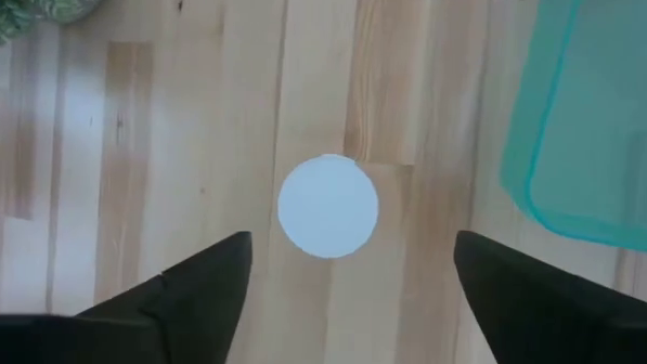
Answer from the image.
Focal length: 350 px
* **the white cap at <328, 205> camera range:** 0.16 metres
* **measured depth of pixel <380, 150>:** 0.22 metres
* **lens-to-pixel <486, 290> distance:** 0.09 metres
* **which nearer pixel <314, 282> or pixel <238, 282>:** pixel <238, 282>
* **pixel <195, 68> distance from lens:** 0.24 metres
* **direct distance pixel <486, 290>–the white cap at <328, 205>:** 0.08 metres
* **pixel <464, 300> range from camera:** 0.22 metres
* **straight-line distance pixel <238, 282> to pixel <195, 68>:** 0.20 metres
